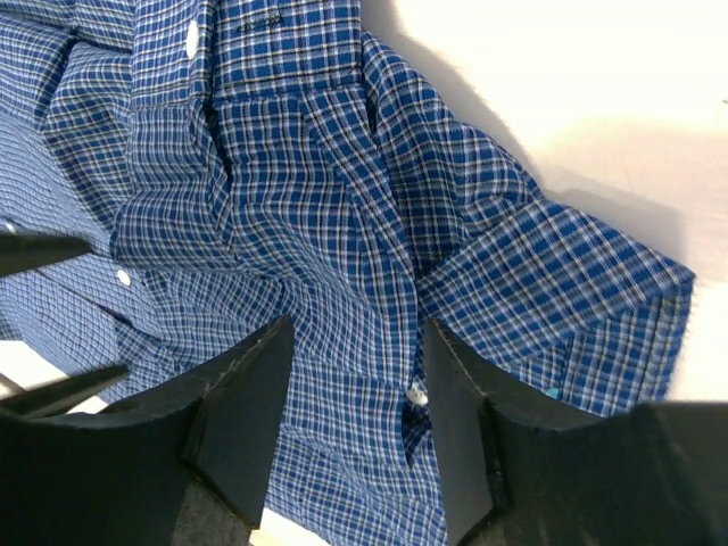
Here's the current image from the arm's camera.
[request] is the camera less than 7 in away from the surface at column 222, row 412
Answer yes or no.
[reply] Yes.
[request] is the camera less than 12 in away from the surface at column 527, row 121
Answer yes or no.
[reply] Yes.
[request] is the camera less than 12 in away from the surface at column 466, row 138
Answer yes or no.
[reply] Yes.
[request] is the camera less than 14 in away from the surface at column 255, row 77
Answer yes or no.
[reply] Yes.
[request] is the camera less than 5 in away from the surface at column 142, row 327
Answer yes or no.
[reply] No.
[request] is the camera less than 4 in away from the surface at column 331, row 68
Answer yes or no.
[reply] No.
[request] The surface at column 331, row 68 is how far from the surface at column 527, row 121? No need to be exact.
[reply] Roughly 3 in.
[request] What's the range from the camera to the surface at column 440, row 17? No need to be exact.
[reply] Roughly 6 in.
